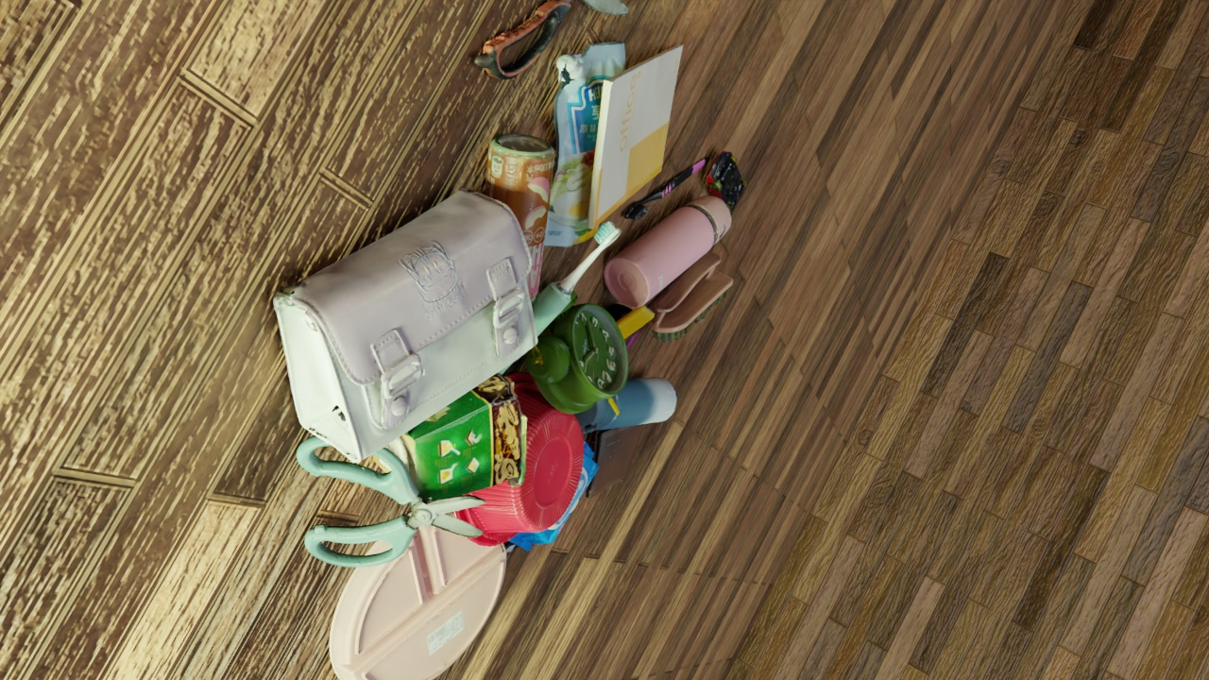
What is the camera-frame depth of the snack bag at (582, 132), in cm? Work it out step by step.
Edges: (589, 45), (578, 243)
Actual size parallel to the image plane ≈ 19.1 cm
Size in pixels = √((589 - 578)² + (243 - 45)²) = 198 px
Focal length ≈ 870 px
Depth = focal length × actual size / size in pixels = 870 × 19.1 / 198 = 83.9 cm
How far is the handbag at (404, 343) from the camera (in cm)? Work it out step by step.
Edges: (289, 389), (530, 254)
Actual size parallel to the image plane ≈ 22.0 cm
Size in pixels = √((530 - 289)² + (389 - 254)²) = 276 px
Depth = focal length × actual size / size in pixels = 870 × 22.0 / 276 = 69.3 cm
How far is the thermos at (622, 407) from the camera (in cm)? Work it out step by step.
Edges: (575, 415), (677, 400)
Actual size parallel to the image plane ≈ 13.3 cm
Size in pixels = √((677 - 575)² + (415 - 400)²) = 103 px
Depth = focal length × actual size / size in pixels = 870 × 13.3 / 103 = 112.3 cm
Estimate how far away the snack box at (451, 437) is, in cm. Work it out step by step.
Edges: (413, 482), (526, 419)
Actual size parallel to the image plane ≈ 11.6 cm
Size in pixels = √((526 - 413)² + (482 - 419)²) = 129 px
Depth = focal length × actual size / size in pixels = 870 × 11.6 / 129 = 78.2 cm
